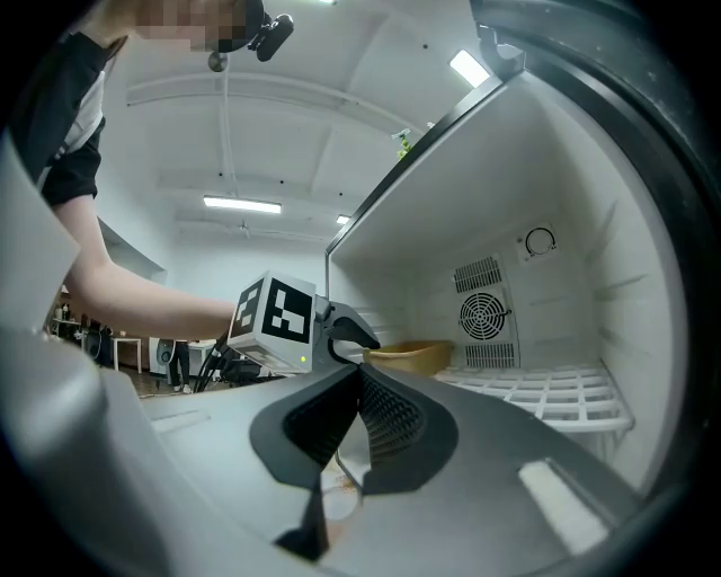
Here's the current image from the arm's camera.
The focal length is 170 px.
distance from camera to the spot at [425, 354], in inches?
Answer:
10 inches or so.
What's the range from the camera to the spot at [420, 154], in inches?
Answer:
Estimated at 5 inches.
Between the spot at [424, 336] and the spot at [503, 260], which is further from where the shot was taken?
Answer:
The spot at [424, 336] sits farther back.
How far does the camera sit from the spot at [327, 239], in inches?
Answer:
It's 146 inches away.
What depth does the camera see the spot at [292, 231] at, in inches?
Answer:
The camera is 132 inches from the spot at [292, 231].
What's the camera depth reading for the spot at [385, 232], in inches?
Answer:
Its depth is about 10 inches.
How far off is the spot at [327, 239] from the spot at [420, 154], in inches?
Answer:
Close to 148 inches.
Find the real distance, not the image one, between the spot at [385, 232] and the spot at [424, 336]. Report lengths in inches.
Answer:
About 10 inches apart.
